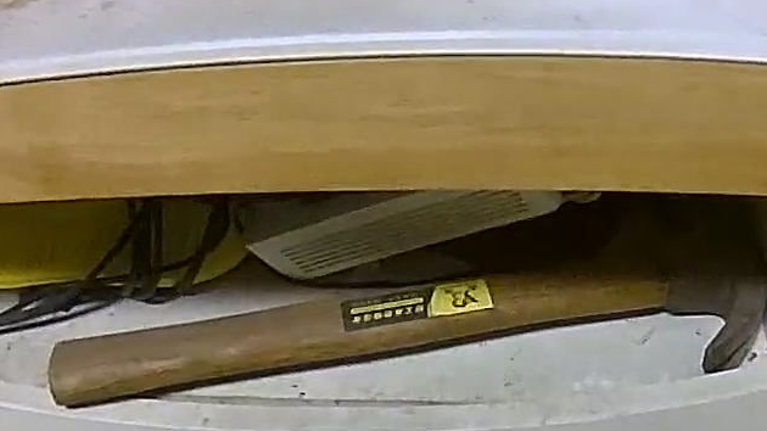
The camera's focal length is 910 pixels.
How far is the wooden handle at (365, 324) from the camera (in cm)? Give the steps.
Actual span ≈ 28.5 cm
Opposite edges: (50, 377), (660, 276)
Span in the image = √((660 − 50)² + (377 − 276)²) = 618 px
Depth = focal length × actual span / span in the image = 910 × 28.5 / 618 = 42.0 cm
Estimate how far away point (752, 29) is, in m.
0.268
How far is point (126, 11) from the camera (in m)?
0.297
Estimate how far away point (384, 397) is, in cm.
40.1
